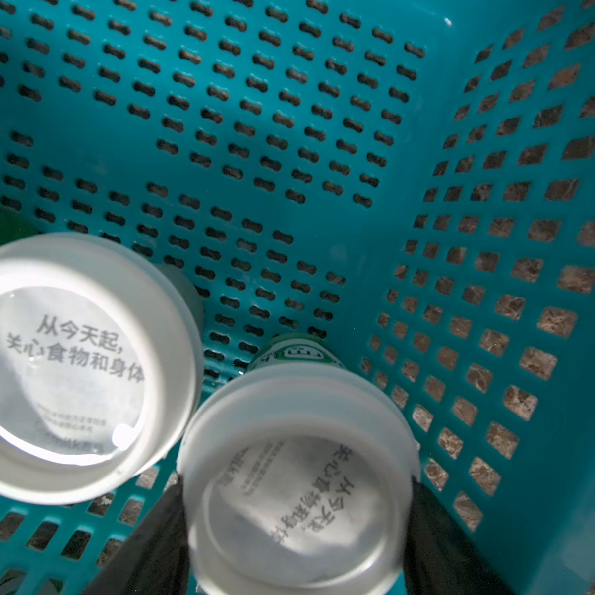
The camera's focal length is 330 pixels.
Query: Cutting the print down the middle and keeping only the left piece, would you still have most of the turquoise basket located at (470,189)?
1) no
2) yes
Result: 1)
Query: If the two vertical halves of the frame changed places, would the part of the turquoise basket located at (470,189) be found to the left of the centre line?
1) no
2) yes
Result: 2)
